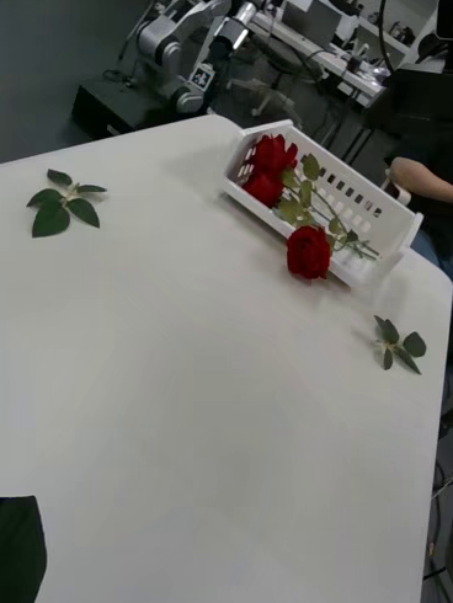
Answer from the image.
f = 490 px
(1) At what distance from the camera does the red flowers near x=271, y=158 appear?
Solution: Depth: 0.888 metres.
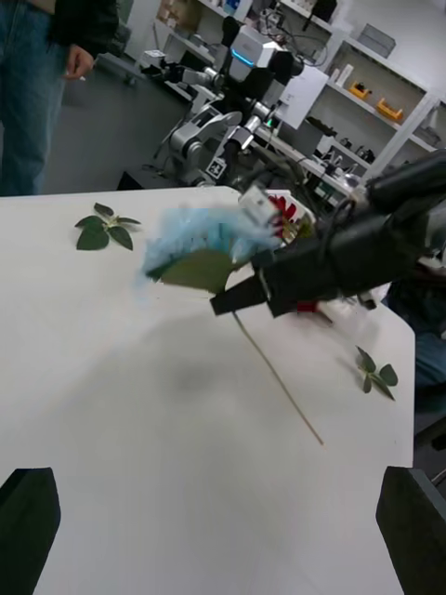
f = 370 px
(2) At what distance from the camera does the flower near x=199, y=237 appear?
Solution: Depth: 0.365 metres.
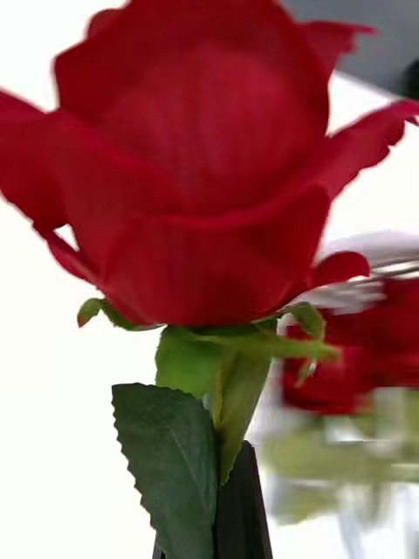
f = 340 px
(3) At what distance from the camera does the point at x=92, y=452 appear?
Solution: Depth: 0.222 metres.
